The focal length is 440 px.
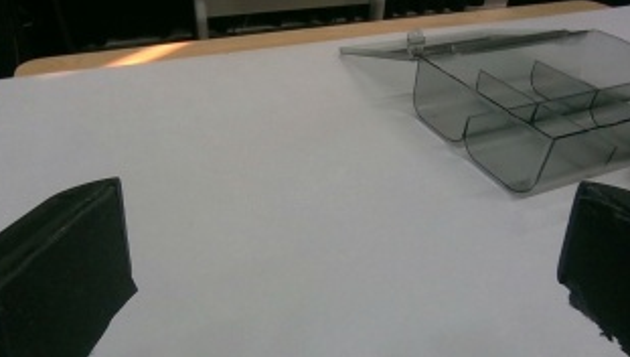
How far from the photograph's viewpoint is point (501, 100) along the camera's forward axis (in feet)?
1.131

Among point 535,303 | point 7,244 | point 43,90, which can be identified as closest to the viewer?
point 7,244

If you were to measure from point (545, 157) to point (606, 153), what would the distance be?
5.7 cm

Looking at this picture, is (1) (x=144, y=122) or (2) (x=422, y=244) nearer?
(2) (x=422, y=244)

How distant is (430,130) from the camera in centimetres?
32.8

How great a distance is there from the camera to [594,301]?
8.0cm

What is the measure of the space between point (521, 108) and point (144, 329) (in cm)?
27.5

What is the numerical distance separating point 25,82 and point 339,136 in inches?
11.01

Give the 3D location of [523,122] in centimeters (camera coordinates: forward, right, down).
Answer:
(24.9, 11.7, -3.1)

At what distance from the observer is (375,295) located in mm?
206

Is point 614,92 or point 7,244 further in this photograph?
point 614,92

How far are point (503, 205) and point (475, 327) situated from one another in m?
0.093

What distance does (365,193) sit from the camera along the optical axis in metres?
0.266

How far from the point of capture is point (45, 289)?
0.062 metres

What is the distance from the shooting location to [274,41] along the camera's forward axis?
521mm

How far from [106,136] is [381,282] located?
21.9 centimetres

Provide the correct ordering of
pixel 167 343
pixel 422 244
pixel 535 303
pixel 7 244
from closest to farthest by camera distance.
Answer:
pixel 7 244 < pixel 167 343 < pixel 535 303 < pixel 422 244

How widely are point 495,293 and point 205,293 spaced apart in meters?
0.136

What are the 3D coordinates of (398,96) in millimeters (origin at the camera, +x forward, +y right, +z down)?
(371, 69, -69)

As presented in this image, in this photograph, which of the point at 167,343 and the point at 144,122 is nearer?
the point at 167,343

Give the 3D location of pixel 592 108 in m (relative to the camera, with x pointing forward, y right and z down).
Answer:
(0.338, 0.210, -0.053)

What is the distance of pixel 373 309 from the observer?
200 millimetres

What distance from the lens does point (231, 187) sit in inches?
10.49
